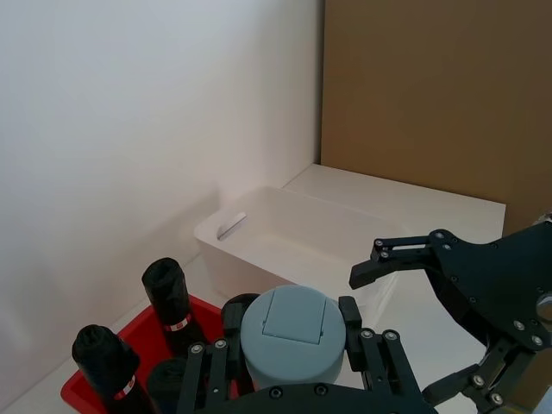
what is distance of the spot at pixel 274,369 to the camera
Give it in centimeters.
15.7 cm.

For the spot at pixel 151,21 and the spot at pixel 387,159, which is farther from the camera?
The spot at pixel 387,159.

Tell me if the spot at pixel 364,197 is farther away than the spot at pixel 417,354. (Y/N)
Y.

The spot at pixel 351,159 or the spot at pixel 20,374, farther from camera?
The spot at pixel 351,159.

